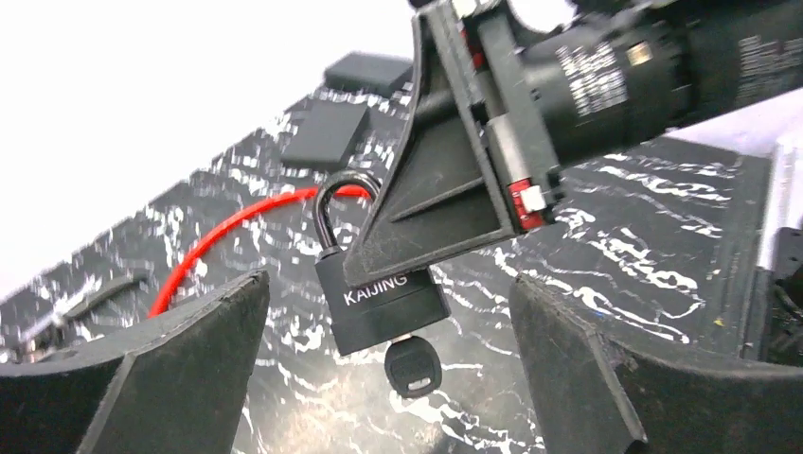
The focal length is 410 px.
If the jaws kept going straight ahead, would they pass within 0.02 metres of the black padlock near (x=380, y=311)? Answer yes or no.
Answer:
No
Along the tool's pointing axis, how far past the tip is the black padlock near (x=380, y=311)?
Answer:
1.0 centimetres forward.
